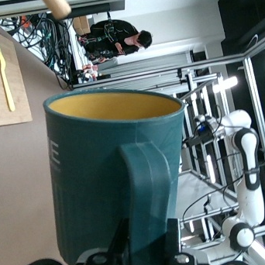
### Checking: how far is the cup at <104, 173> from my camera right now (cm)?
14.0 centimeters.

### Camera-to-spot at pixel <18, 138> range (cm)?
84.0 centimeters.

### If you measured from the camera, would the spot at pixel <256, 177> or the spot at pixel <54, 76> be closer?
The spot at pixel <256, 177>.

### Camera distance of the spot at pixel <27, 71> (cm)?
105.0 centimeters.

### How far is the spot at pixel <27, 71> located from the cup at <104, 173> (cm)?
99.7 centimeters.

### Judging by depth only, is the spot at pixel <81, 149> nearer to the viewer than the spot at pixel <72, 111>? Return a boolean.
True

